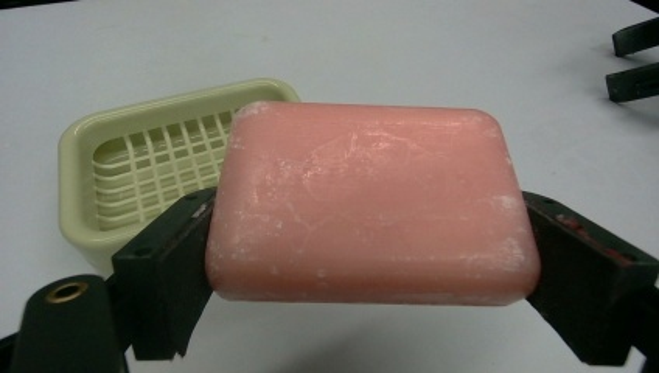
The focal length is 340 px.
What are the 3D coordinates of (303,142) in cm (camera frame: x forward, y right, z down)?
(8.1, -0.6, -1.1)

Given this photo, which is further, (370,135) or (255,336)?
(255,336)

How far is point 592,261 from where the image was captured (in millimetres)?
64

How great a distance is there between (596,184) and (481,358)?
14.7 centimetres

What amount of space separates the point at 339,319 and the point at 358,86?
0.563 feet

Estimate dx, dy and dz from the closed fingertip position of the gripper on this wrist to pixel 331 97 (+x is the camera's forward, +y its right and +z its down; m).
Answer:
(0.133, -0.008, -0.071)

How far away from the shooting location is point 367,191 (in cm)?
7.5

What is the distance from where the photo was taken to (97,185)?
0.162 m

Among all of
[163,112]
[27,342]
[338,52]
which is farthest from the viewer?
[338,52]

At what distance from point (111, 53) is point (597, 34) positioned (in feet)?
1.488

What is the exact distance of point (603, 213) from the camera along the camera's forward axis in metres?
0.200

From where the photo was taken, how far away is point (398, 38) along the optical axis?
30.4 centimetres

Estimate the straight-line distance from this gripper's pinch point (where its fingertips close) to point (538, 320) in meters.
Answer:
0.115

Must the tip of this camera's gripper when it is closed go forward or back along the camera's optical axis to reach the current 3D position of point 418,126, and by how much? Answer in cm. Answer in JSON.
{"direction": "back", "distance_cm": 2.8}

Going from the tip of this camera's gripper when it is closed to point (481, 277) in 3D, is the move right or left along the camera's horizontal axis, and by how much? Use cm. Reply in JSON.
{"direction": "right", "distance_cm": 2.0}

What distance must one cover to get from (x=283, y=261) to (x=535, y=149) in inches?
8.82

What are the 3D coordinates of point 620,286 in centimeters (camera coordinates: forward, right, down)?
(6.0, 5.3, 1.8)

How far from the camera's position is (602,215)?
19.9 cm

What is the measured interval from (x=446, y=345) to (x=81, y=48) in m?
0.321

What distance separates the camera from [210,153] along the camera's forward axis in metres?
0.184

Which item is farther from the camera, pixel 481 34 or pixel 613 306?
pixel 481 34

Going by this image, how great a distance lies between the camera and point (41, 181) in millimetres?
185

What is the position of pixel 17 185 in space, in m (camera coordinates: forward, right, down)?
(0.182, -0.169, 0.000)

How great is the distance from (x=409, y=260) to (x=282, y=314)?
10.0 centimetres

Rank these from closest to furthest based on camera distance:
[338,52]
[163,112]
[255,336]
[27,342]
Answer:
[27,342]
[255,336]
[163,112]
[338,52]

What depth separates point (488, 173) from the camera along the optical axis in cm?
7.9

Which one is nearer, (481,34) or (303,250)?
(303,250)
